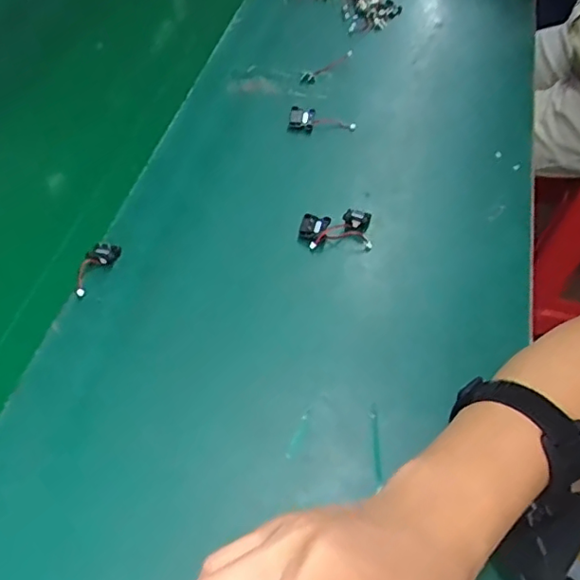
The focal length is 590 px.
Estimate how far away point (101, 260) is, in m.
0.470
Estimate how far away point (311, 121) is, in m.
0.590
